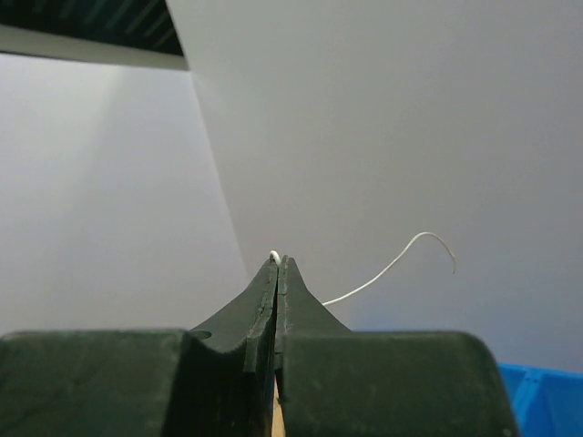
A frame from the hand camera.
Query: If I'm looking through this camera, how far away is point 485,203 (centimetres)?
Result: 62.7 centimetres.
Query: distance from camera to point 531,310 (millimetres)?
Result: 613 millimetres.
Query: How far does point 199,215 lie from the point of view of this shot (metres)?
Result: 0.996 metres.
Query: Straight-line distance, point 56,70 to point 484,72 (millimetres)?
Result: 870 millimetres.
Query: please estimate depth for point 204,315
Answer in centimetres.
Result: 96.2 centimetres.
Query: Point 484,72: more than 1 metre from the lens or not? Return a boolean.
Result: False
